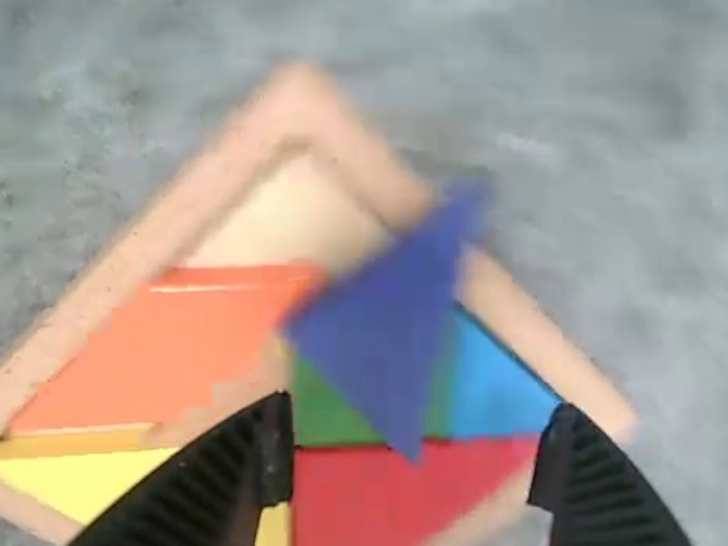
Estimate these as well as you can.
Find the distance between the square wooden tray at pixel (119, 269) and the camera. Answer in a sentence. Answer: The camera is separated from the square wooden tray at pixel (119, 269) by 139 millimetres.
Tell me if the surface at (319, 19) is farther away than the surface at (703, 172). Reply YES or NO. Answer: NO
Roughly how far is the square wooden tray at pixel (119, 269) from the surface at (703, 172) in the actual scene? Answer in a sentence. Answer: The segment joining the square wooden tray at pixel (119, 269) and the surface at (703, 172) has a length of 125 millimetres.
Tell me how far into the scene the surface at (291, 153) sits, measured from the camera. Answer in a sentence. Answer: From the viewpoint of this photo, the surface at (291, 153) is 140 millimetres away.
